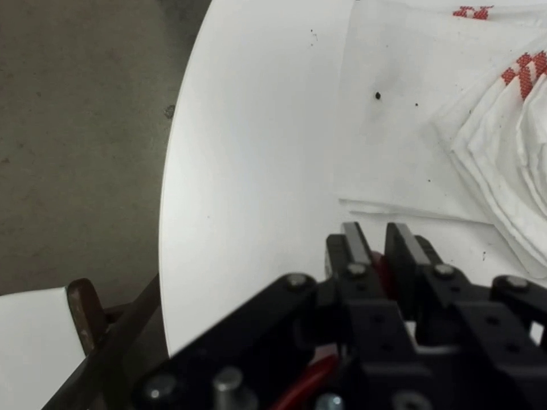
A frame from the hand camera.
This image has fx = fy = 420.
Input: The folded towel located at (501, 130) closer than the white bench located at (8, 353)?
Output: Yes.
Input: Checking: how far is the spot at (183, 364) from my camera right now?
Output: Around 0.091 meters.
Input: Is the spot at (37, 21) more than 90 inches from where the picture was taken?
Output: No.
